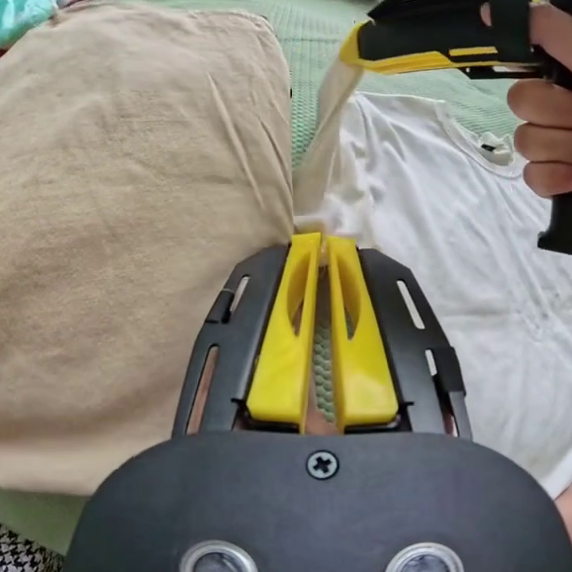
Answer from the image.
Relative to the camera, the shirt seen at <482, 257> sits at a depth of 25.1 cm.
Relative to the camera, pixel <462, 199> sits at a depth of 27.1 cm.
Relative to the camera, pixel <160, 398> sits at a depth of 12.6 cm.
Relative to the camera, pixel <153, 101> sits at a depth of 13.8 cm.
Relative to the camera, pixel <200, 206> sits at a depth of 14.6 cm.
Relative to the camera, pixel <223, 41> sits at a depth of 17.0 cm.
